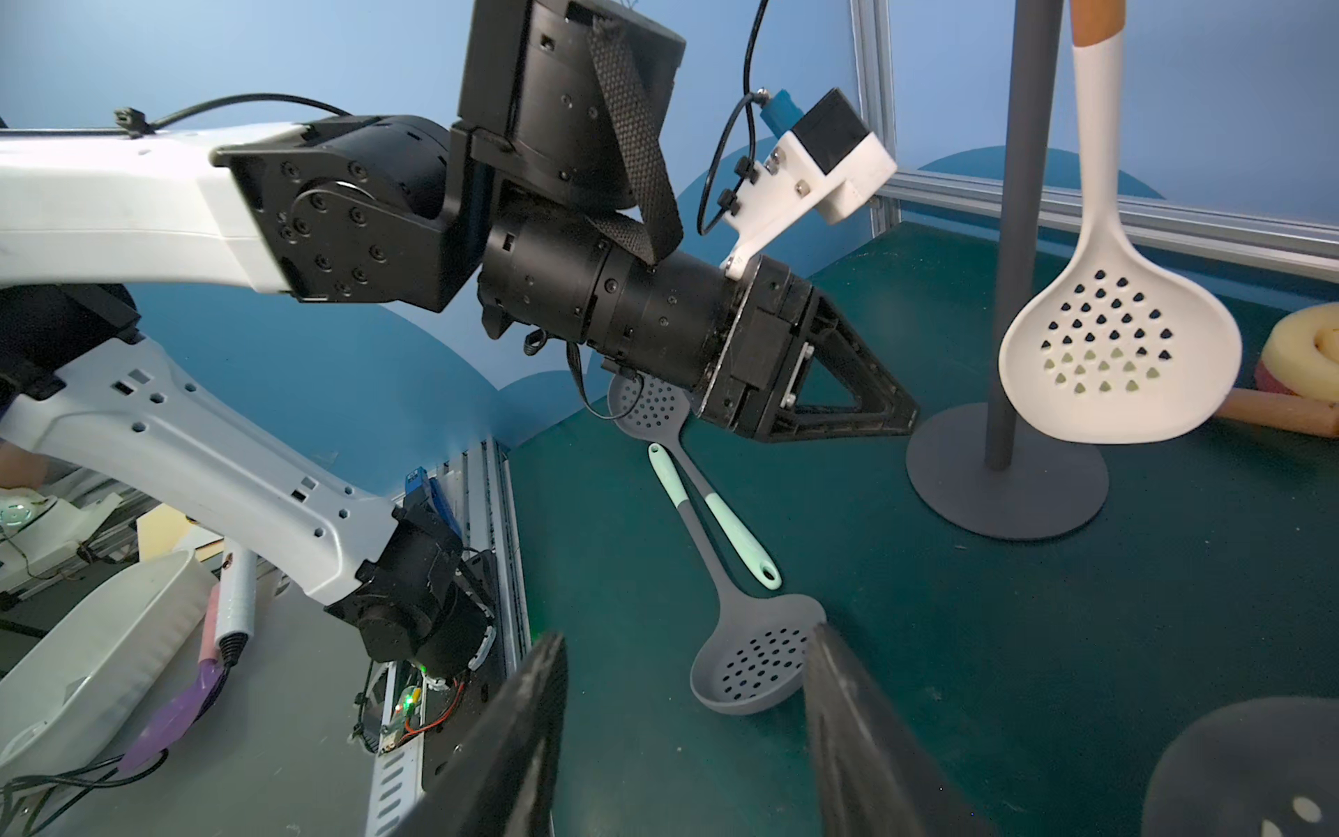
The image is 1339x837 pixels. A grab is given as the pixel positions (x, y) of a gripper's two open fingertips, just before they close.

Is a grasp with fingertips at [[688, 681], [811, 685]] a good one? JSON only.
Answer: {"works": true}

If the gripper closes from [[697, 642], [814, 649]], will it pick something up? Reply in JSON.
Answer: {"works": true}

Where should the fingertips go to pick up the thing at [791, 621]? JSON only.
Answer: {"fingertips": [[694, 654], [812, 671]]}

